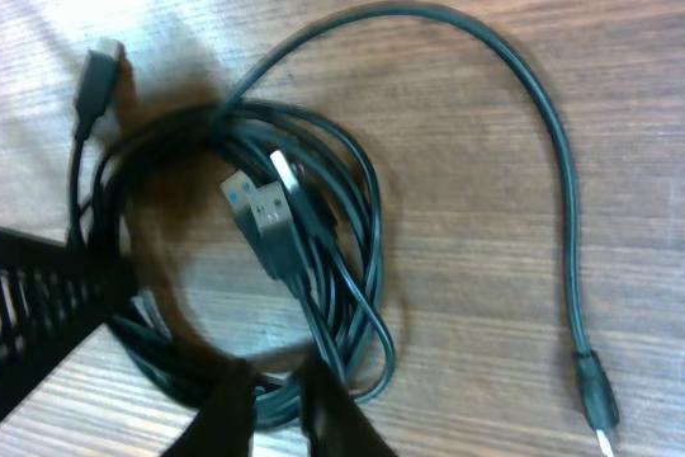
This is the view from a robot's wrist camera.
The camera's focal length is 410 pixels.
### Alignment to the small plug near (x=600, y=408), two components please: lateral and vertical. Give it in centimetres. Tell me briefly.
You'd go 9.2 centimetres right and 2.6 centimetres down.

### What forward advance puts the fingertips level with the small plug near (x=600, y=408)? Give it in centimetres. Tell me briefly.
About 1.5 centimetres, forward only.

